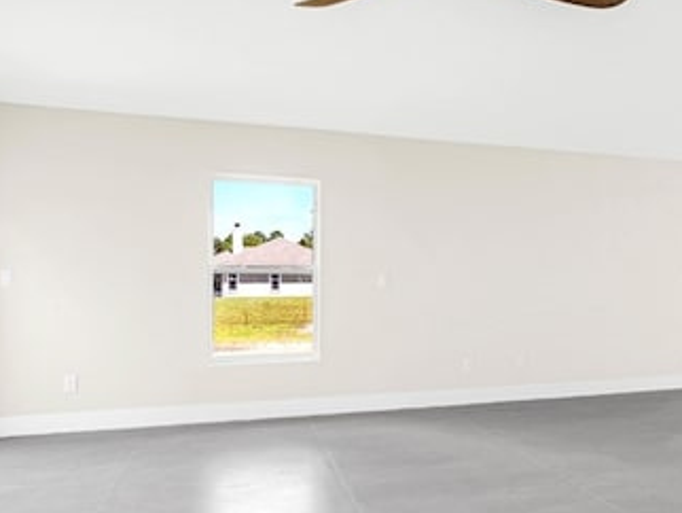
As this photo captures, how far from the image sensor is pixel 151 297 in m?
5.69

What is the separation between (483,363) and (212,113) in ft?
10.9

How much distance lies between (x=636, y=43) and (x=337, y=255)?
3012 millimetres

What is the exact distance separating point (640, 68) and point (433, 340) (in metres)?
2.98

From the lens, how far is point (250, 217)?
6035 millimetres

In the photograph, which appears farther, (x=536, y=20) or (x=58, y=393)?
(x=58, y=393)

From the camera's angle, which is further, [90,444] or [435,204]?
[435,204]

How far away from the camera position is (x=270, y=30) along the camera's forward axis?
443 centimetres

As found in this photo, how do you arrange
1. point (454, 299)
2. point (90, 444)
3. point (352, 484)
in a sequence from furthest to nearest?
point (454, 299) → point (90, 444) → point (352, 484)

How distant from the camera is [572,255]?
6.51 m

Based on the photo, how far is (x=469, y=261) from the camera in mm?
6263

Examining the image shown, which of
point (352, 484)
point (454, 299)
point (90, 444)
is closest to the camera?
point (352, 484)

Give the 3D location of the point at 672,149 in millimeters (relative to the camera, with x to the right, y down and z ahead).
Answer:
(3473, -1126, 6480)

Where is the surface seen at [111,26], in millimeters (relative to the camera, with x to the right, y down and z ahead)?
(-1342, -1379, 4345)

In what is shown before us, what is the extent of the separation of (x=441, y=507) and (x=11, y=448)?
10.7ft

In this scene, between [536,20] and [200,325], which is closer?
[536,20]

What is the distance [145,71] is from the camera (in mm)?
4962

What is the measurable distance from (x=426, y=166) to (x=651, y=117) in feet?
6.99

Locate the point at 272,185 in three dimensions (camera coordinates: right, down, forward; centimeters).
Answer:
(-57, -62, 611)

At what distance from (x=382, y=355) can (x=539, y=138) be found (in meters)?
2.57

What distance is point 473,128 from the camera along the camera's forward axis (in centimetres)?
597

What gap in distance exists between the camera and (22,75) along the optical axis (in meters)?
5.03

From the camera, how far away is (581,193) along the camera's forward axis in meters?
6.57
